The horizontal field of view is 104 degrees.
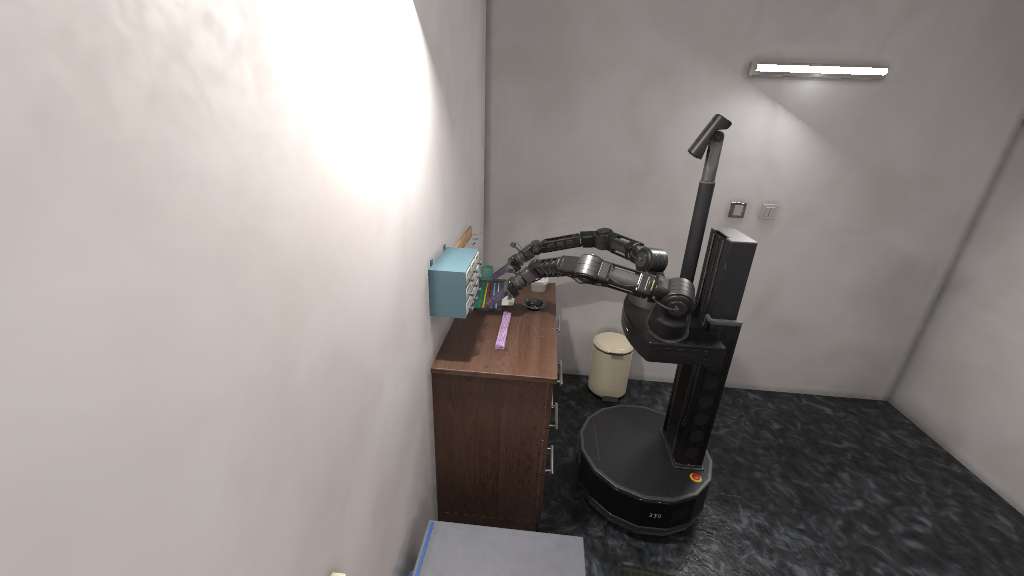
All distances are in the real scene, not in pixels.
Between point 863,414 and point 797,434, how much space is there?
0.581m

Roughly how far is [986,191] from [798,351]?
1.229 meters

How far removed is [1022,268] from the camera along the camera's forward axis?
1981mm

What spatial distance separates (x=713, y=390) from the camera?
5.287 ft

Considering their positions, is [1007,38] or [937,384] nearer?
[1007,38]

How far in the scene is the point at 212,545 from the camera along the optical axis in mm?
487

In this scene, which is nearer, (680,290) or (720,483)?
(680,290)

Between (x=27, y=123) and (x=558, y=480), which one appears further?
(x=558, y=480)

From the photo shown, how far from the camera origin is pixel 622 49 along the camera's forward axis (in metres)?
2.063

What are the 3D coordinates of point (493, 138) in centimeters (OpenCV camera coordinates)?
(-10.4, -83.8, 228.2)

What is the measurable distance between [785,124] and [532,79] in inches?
52.90

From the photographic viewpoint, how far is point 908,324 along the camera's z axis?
2.475 metres

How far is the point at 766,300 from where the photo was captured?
2.498 meters

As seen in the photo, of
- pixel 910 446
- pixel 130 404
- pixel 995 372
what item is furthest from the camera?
pixel 910 446

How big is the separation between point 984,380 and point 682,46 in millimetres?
2328

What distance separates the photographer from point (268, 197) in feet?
1.779

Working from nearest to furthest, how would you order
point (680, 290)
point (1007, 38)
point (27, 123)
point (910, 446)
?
point (27, 123), point (680, 290), point (1007, 38), point (910, 446)

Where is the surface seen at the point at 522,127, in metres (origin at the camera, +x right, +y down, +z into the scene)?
(0.058, -0.886, 2.246)

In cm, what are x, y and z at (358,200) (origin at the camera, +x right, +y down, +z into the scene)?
(-30.3, -17.3, 80.3)

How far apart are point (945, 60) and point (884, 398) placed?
78.53 inches

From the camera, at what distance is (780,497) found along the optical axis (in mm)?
1949

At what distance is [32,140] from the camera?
11.46 inches

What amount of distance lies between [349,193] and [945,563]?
2.637 metres
